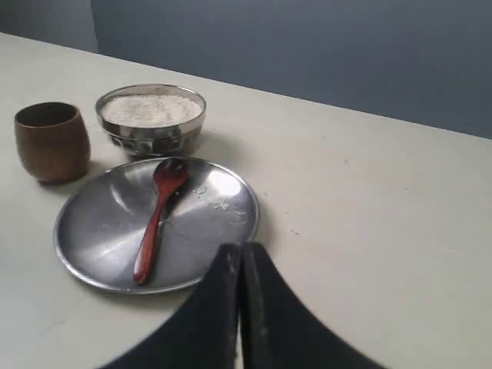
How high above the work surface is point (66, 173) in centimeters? 2 cm.
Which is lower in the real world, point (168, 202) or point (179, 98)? Point (168, 202).
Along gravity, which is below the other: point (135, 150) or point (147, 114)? Point (135, 150).
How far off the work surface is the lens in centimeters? 27 cm.
